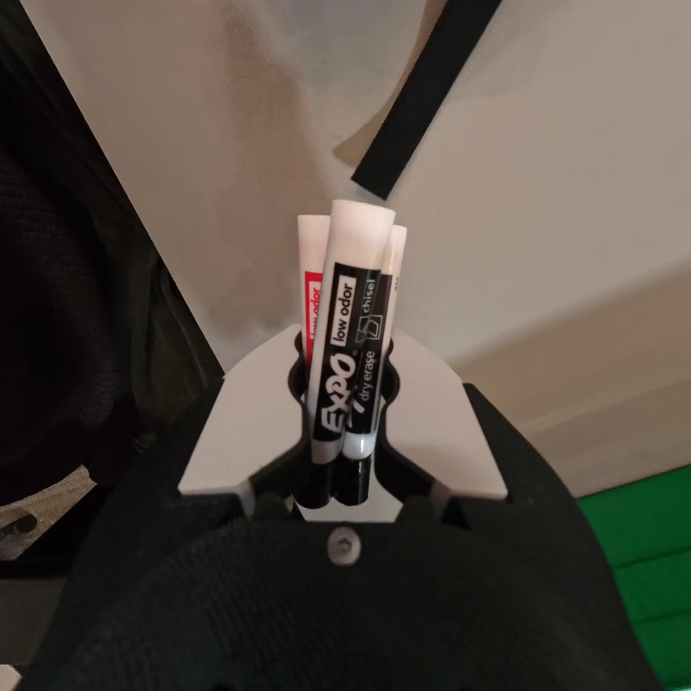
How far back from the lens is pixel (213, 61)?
0.151 m
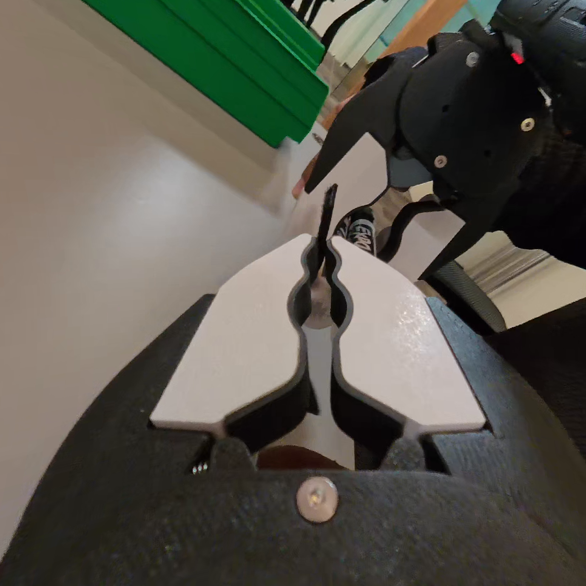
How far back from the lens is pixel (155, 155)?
0.279 m
